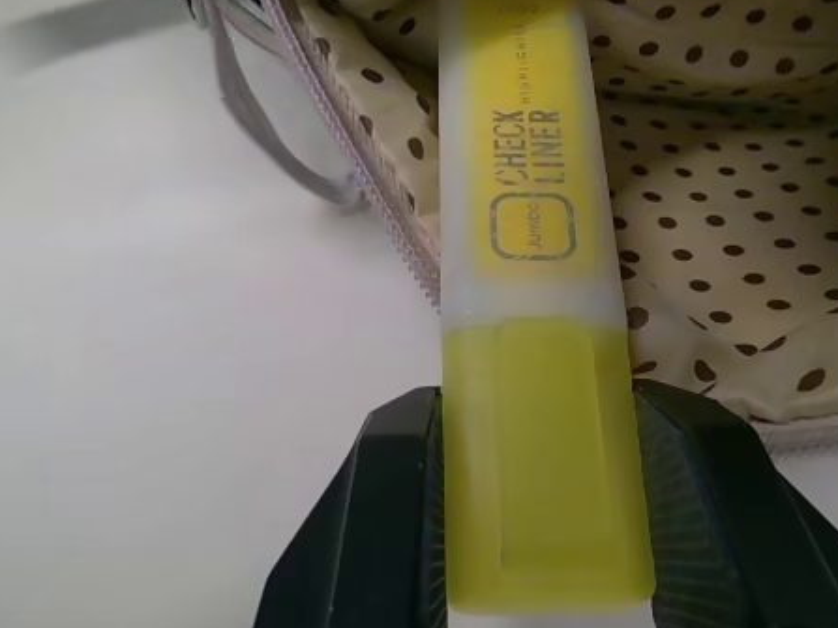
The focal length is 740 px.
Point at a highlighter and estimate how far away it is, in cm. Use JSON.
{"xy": [546, 525], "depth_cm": 8.5}
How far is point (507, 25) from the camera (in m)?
0.12
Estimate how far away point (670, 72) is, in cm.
15.0
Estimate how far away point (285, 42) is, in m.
0.12
